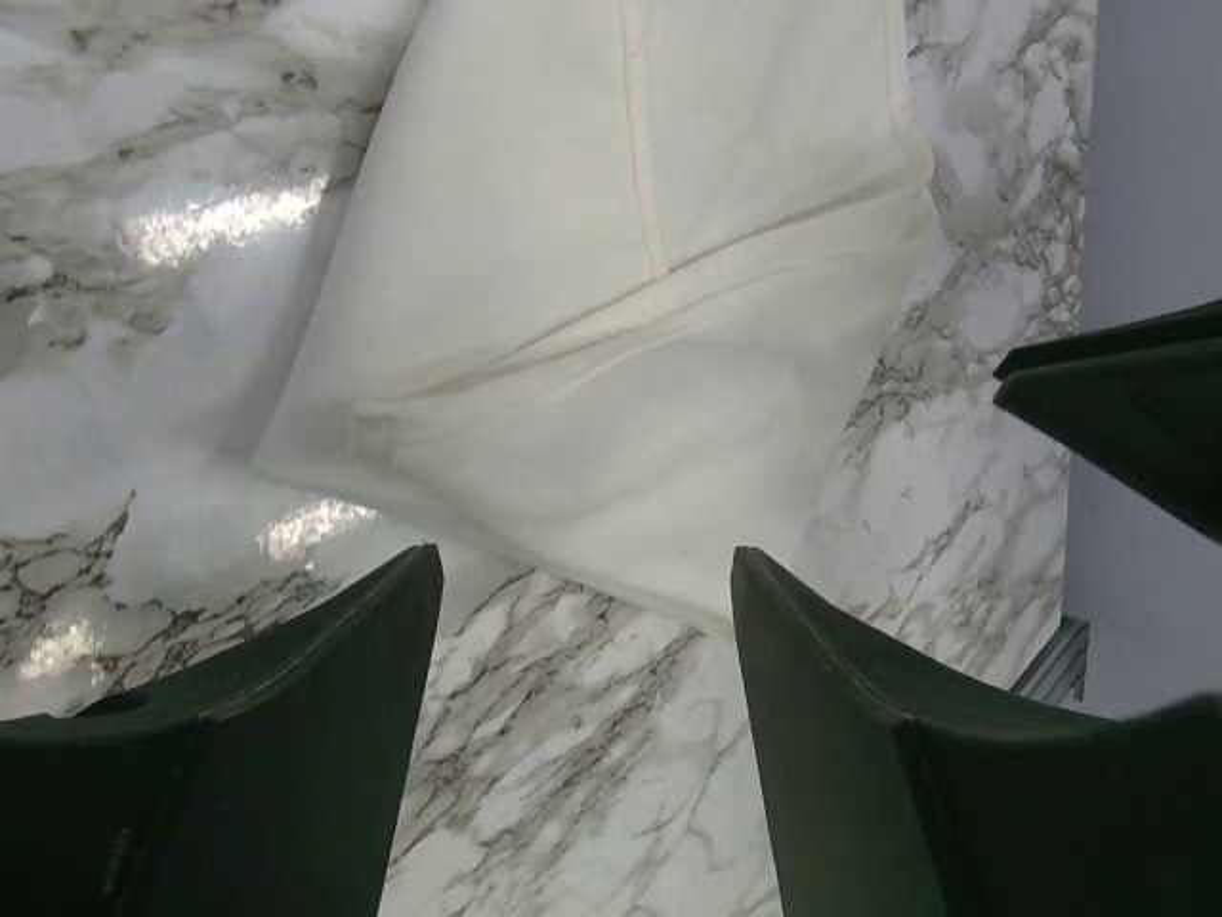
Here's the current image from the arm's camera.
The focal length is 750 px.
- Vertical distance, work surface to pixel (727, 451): 16 mm.
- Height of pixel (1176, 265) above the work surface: 50 mm.
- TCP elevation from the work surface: 92 mm.
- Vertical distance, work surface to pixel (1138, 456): 137 mm.
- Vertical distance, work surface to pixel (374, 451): 19 mm.
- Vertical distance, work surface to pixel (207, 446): 0 mm.
